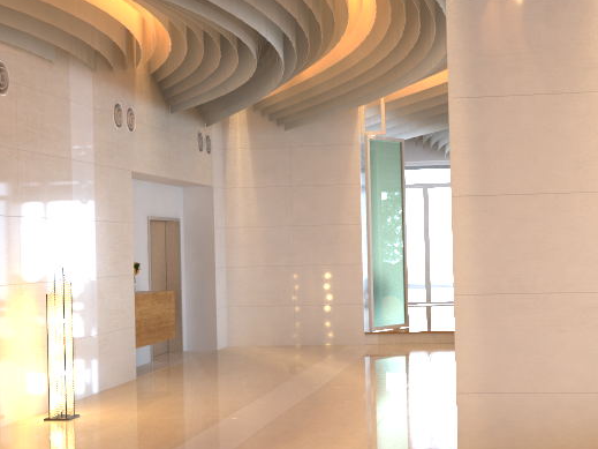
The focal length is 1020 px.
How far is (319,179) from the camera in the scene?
16699 millimetres

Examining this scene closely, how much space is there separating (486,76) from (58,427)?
211 inches

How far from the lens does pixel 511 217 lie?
20.9 ft

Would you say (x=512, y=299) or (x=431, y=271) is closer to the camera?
(x=512, y=299)

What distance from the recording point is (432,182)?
77.6 ft

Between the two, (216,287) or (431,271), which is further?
(431,271)

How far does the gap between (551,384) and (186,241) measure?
35.4 ft

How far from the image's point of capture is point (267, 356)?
15.2m

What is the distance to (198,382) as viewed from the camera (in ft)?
40.6

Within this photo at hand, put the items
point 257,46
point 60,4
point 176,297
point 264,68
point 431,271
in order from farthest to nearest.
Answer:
point 431,271, point 176,297, point 264,68, point 257,46, point 60,4

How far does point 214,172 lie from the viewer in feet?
54.3

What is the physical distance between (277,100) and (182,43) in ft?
12.1

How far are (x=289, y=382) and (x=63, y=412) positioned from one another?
2785 mm

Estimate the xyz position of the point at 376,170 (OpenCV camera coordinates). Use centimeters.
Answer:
(127, -89, 1676)

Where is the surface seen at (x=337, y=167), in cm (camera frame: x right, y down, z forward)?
(62, -92, 1664)

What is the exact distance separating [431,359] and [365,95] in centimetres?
372

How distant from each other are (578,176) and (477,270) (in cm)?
87

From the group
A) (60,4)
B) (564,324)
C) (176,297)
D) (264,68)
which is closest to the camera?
(564,324)

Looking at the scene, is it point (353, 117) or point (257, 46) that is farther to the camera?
point (353, 117)

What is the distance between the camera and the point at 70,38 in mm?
10909

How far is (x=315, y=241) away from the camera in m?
16.7

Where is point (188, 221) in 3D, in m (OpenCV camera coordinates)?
(-1.75, -0.05, 16.53)

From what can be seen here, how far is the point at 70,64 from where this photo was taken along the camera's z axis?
37.4 ft
